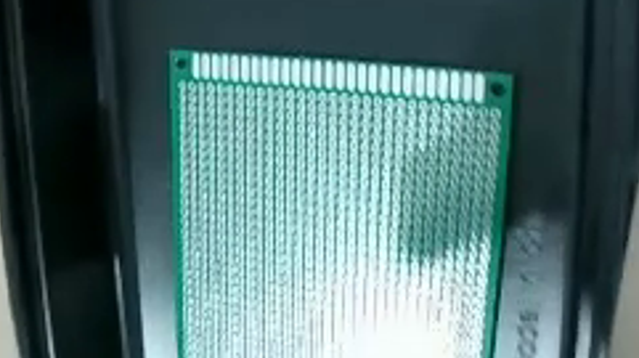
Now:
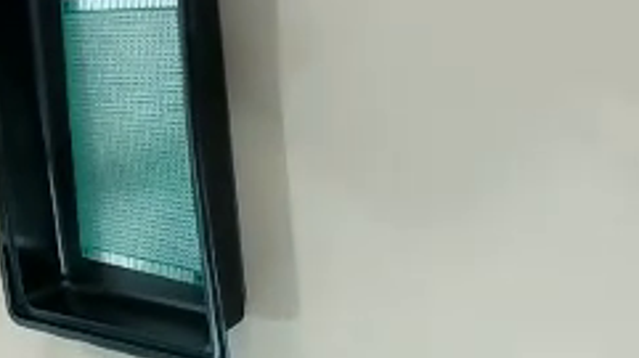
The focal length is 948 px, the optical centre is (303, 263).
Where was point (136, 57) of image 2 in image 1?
[371, 176]
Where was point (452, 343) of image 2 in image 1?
out of view
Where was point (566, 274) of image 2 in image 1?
out of view
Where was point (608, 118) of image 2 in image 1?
out of view
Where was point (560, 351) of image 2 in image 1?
out of view
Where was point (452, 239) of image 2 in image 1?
out of view
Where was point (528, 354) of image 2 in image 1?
out of view
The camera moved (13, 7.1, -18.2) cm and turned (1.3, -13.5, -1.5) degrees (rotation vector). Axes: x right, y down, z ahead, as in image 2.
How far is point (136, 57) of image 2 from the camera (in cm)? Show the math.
Same point in image 1: (371, 176)
Lens distortion: small
Without the rotation = (371, 176) rotated by (-1.3, 13.5, 1.5) degrees = (606, 199)
Shift in x = 606 - 136 = 470 px
Pixels from centre = 606 - 303 = 303 px
Depth = (focal length · move right - pixels from centre · move ahead) / shift = (948 · 13 - 303 · (-18.2)) / 470 = (12324 - (-5514.6)) / 470 = 17838.6 / 470 = 38.0 cm
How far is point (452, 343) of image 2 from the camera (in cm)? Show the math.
Same point in image 1: out of view, so can't triangulate
Estimated depth ≈ 32.4 cm
